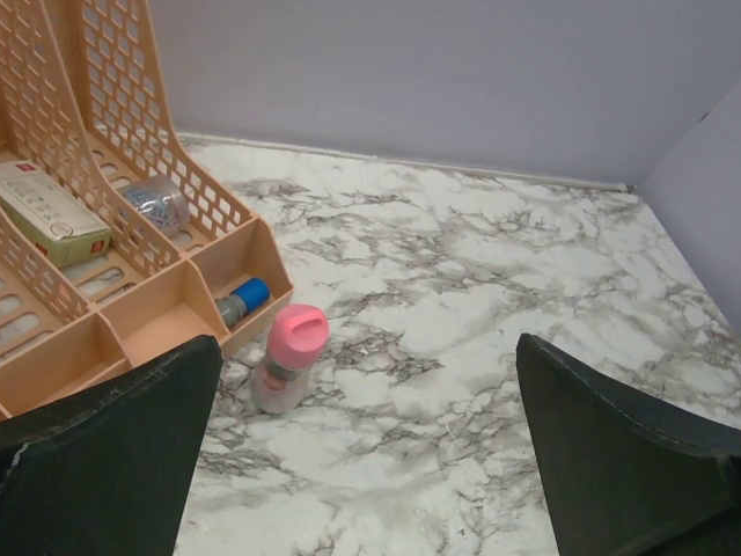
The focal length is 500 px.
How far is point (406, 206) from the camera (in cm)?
68.9
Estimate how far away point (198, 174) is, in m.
0.481
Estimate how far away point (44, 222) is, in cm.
42.7
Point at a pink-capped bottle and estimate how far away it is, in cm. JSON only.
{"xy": [299, 329], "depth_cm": 36.4}
